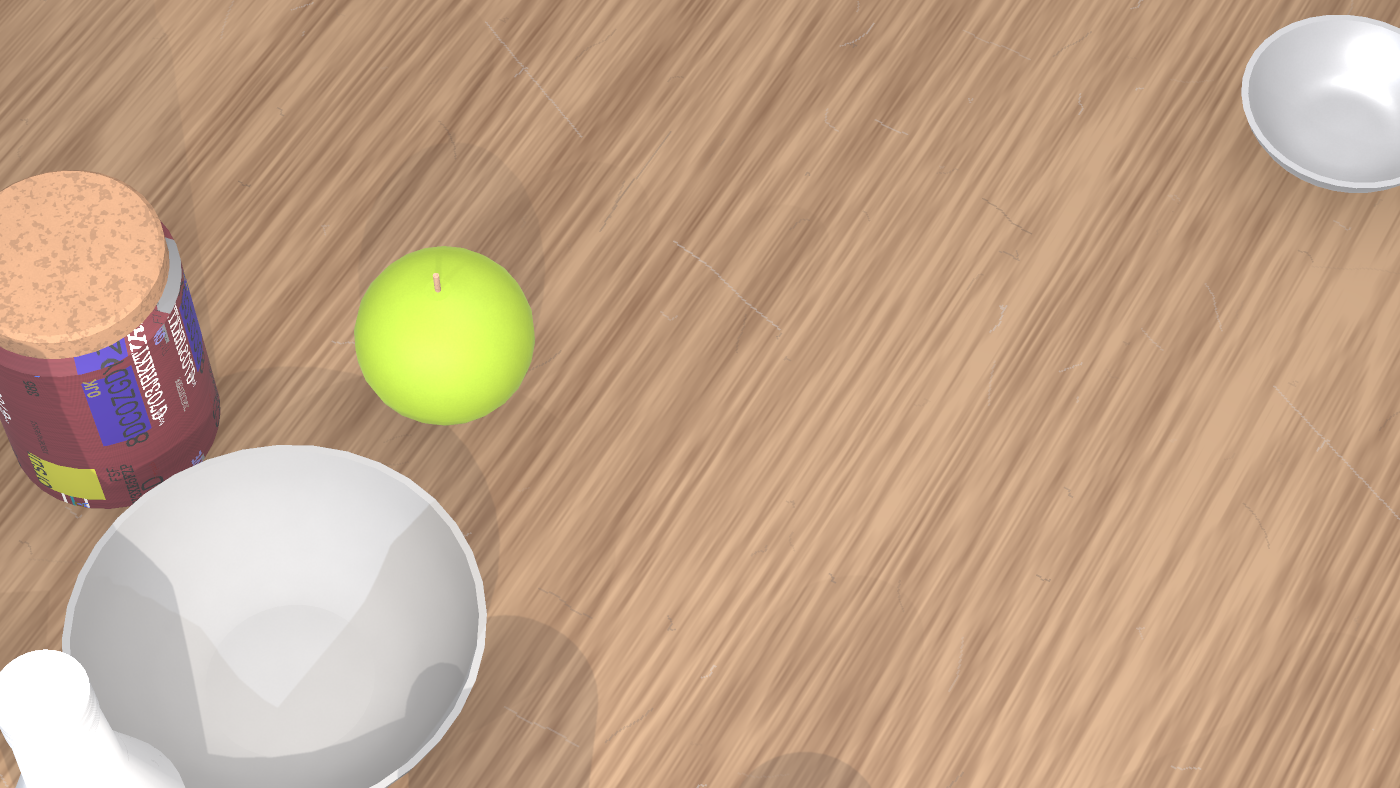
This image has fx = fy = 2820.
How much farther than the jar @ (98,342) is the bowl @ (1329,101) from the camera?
about 20.2 centimetres
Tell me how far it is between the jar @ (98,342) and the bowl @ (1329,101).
about 55.6 centimetres
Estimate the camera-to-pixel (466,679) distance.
about 105.9 centimetres
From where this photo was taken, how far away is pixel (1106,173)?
about 124.0 centimetres
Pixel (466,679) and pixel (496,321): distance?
about 15.3 centimetres
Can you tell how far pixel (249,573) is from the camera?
about 112.6 centimetres
